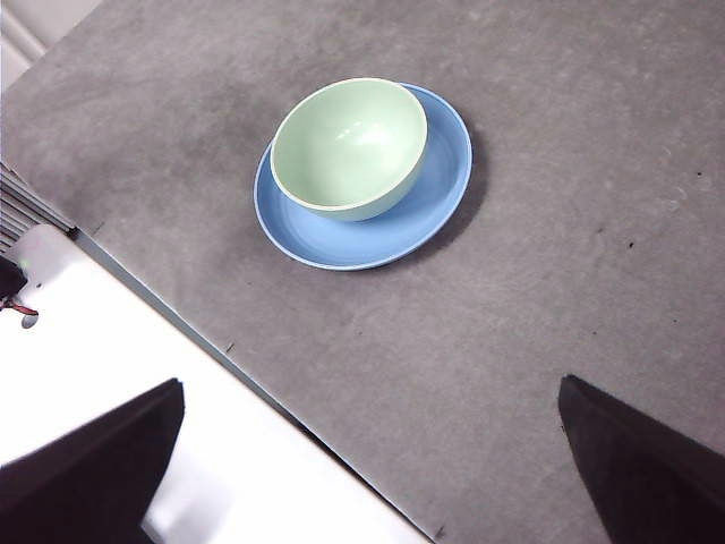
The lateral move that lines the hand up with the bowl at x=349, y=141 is 0.021 meters left.
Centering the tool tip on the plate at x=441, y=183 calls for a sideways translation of 0.061 meters right.
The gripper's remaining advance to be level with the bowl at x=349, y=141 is 0.383 meters.
